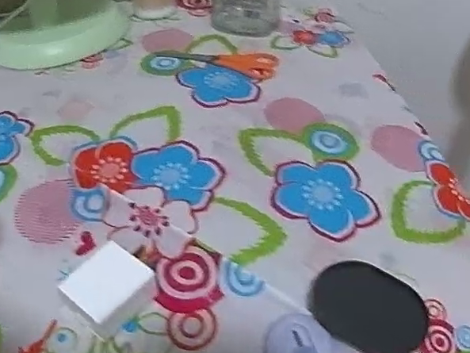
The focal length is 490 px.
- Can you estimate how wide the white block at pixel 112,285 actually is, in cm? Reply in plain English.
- The real-world width of the white block at pixel 112,285 is close to 4.6 centimetres.
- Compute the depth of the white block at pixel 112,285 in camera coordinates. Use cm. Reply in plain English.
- The white block at pixel 112,285 is at a depth of 26.9 centimetres.
